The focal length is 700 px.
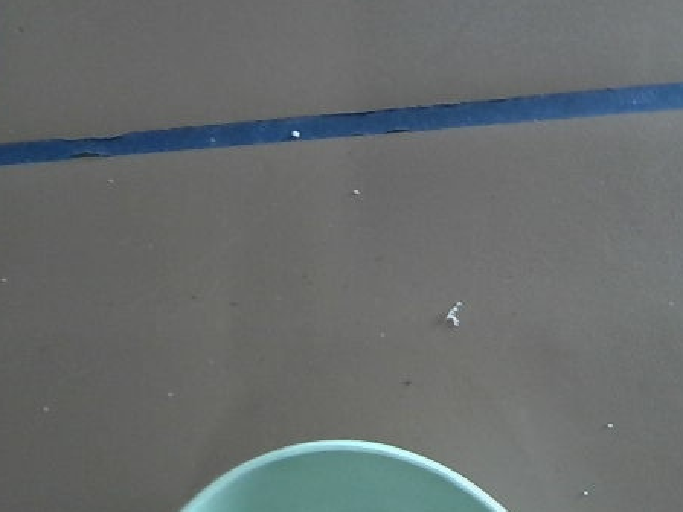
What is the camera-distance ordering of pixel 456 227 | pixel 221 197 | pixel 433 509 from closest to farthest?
pixel 433 509 < pixel 456 227 < pixel 221 197

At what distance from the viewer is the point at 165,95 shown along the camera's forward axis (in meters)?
0.316

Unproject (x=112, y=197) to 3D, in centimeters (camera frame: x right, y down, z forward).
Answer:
(-10.2, -2.6, 31.8)

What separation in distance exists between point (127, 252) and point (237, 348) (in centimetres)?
6.6

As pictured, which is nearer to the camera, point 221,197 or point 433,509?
point 433,509

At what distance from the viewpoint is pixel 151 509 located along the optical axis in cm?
29.8

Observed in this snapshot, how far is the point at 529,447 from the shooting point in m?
0.270

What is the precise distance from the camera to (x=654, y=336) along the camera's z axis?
0.265 metres

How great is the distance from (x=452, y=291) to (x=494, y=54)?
0.100m

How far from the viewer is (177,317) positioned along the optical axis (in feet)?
0.998

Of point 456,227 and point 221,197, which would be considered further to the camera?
point 221,197

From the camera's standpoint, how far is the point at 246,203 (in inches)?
11.93

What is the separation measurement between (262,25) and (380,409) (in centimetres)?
17.3

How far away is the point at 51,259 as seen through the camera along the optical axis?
0.322 meters

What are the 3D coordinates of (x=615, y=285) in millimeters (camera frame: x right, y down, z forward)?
(107, 12, 270)

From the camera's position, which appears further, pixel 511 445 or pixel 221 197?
pixel 221 197

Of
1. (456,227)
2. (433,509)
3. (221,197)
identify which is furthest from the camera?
(221,197)

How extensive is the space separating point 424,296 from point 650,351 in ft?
0.292

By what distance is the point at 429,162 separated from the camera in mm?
289

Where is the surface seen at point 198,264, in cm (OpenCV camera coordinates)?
(-6.1, 0.4, 30.5)

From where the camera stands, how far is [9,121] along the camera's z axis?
33.5 centimetres

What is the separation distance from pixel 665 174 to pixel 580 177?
3.3 centimetres

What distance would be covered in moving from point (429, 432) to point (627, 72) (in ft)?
0.540
